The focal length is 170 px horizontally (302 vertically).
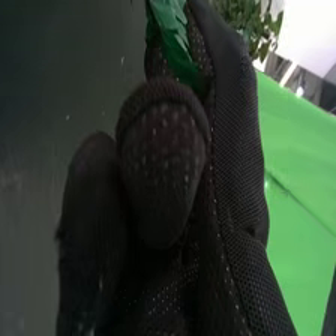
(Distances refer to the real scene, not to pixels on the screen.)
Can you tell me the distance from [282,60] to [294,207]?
3.096m

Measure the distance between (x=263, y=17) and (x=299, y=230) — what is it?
101.81 inches

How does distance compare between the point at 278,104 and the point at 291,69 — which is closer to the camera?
the point at 278,104

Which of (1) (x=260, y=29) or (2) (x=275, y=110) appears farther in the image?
(1) (x=260, y=29)

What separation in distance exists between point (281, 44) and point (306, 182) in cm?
279.6

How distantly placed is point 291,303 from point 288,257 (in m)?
0.175

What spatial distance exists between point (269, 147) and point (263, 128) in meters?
0.094

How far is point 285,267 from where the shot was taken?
1.188 meters

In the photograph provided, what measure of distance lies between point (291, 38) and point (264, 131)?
2.717m

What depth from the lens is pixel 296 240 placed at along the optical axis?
3.903ft

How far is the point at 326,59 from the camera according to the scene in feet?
10.259

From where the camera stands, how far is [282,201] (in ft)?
4.020

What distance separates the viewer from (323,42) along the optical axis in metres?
2.999

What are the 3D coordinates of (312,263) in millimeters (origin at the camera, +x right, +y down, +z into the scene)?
(990, 375, 1161)

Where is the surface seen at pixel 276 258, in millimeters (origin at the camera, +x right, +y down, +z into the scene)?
(768, 371, 1204)

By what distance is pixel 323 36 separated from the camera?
2.944 metres

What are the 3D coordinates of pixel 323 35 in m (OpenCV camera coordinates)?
(2.679, -1.290, 2.935)

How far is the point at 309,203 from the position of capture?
1190 millimetres

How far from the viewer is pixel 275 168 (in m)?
1.251

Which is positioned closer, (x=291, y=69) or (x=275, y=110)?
(x=275, y=110)

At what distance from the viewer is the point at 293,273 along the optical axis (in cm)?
117.6
